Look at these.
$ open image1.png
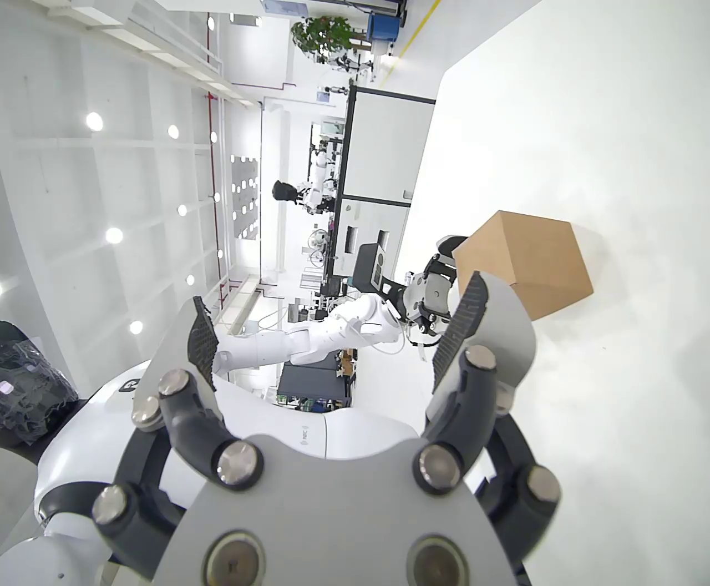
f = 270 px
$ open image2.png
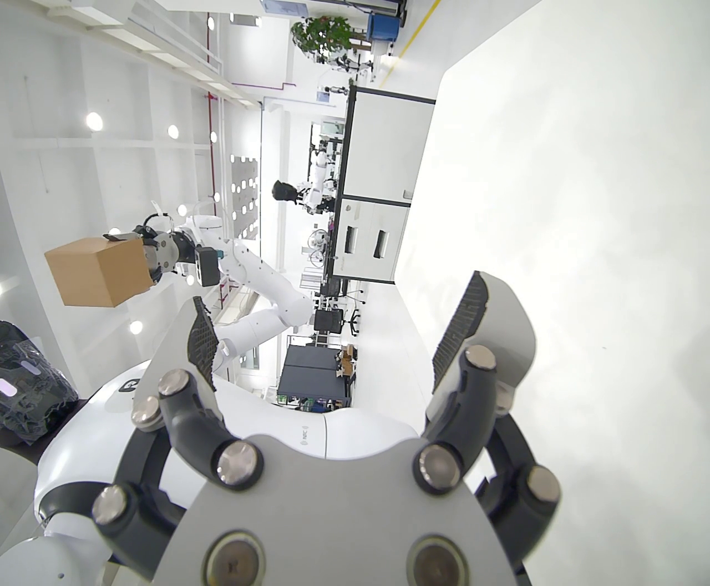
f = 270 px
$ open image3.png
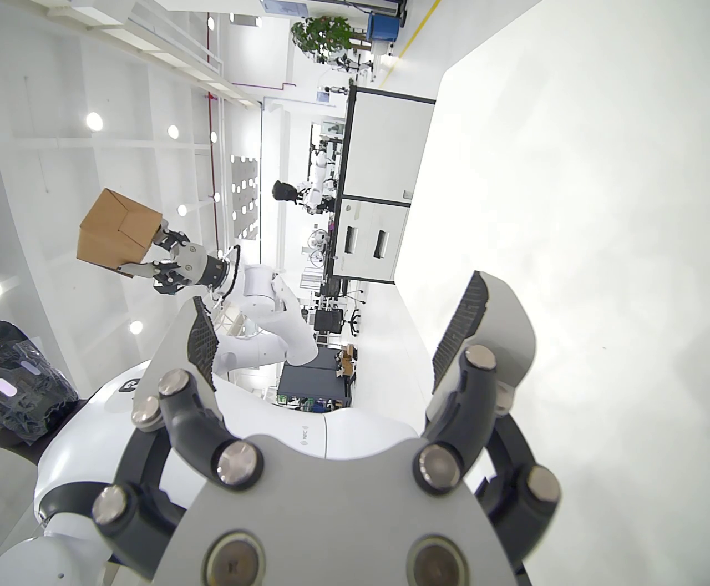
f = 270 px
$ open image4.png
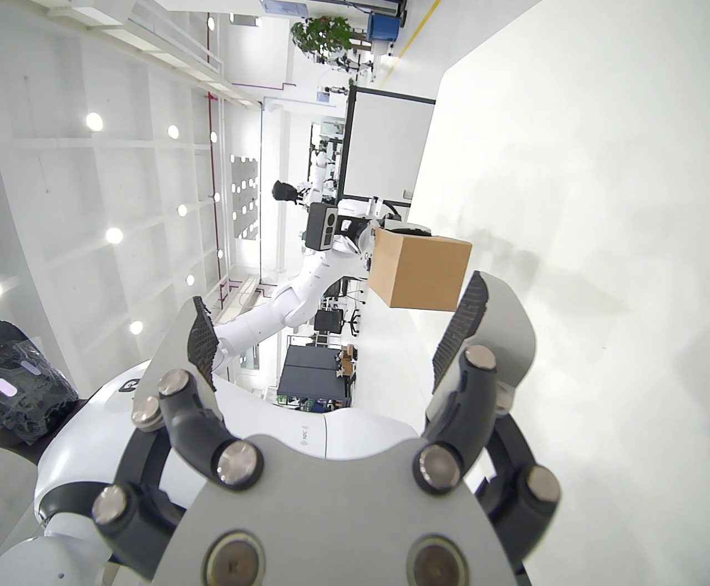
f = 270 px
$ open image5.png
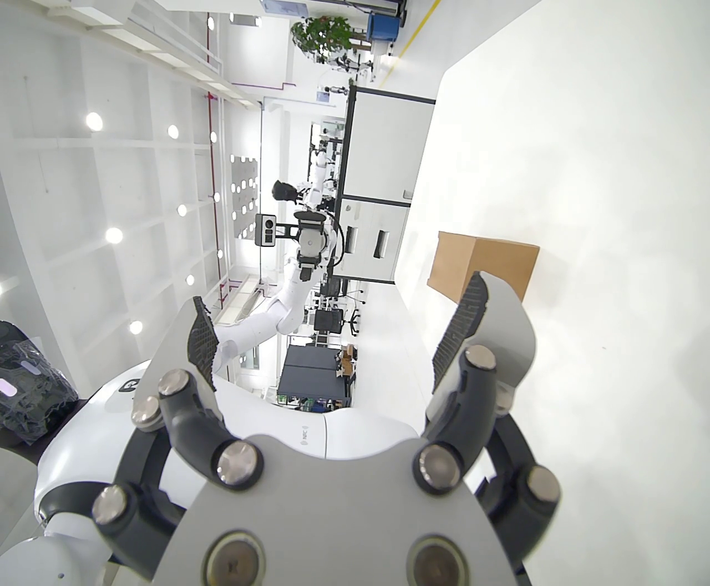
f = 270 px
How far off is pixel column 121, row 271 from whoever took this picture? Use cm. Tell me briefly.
I'd say 419 centimeters.

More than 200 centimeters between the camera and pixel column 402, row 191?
no

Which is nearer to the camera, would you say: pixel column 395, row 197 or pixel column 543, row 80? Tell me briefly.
Pixel column 543, row 80.

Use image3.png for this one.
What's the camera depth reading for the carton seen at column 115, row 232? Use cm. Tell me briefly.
Approximately 36 centimeters.

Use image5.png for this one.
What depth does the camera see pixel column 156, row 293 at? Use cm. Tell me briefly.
Depth: 494 centimeters.

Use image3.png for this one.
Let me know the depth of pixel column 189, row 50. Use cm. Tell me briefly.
Looks like 481 centimeters.

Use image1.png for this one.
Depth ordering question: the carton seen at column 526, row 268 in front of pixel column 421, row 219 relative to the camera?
yes

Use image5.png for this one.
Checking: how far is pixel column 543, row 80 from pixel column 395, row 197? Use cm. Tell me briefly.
Close to 73 centimeters.

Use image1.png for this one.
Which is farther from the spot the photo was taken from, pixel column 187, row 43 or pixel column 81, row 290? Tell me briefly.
Probably pixel column 187, row 43.

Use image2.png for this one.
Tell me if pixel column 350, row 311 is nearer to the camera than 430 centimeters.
no

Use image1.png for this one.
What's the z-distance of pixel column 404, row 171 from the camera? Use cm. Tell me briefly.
Its depth is about 100 centimeters.

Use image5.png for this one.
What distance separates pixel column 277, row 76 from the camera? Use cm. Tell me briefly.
The depth is 604 centimeters.

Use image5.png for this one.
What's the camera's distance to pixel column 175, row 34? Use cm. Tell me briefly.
Roughly 438 centimeters from the viewpoint.

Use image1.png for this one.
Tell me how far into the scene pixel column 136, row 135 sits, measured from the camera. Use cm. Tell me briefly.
Looks like 416 centimeters.

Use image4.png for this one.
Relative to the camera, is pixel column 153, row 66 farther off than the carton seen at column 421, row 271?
yes

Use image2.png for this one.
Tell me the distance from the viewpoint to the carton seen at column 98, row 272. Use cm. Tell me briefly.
35 centimeters from the camera.

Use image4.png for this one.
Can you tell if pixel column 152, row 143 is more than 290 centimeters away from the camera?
yes

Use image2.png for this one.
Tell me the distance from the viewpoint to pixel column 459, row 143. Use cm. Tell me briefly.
54 centimeters from the camera.

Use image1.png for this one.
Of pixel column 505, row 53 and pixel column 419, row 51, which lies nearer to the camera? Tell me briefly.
Pixel column 505, row 53 is nearer the lens.

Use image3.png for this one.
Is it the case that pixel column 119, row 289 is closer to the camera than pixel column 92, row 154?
no

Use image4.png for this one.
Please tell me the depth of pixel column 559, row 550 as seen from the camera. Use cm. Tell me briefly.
About 21 centimeters.

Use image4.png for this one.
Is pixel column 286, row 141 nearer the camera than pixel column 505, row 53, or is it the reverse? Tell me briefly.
I'd say pixel column 505, row 53.

